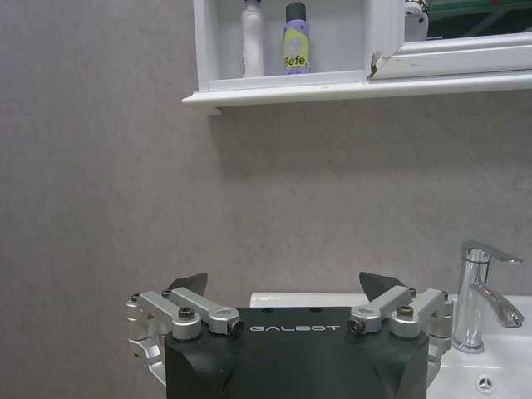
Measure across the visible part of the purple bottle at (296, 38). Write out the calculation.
True span ≈ 4.1 cm
Endpoints: (284, 38), (309, 38)
Span in pixels = 309 - 284 = 25 px
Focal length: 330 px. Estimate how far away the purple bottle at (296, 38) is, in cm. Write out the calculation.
Distance from the camera = focal length · true span / span in pixels = 330 · 4.1 / 25 = 54.1 cm
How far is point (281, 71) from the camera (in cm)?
61.5
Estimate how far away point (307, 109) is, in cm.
62.1
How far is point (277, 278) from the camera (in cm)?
67.8
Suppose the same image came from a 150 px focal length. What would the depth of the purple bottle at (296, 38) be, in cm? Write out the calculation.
Distance from the camera = focal length · true span / span in pixels = 150 · 4.1 / 25 = 24.6 cm
